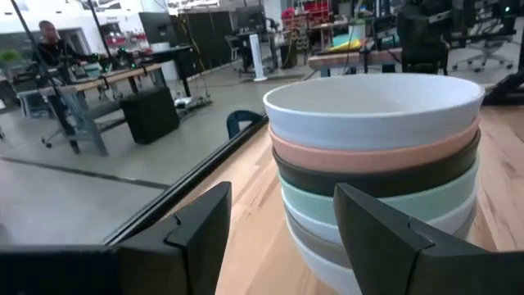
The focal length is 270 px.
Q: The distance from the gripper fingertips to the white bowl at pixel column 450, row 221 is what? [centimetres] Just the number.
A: 12.9
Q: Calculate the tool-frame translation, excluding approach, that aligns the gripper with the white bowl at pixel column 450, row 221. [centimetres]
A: right: 11.1, then down: 4.6
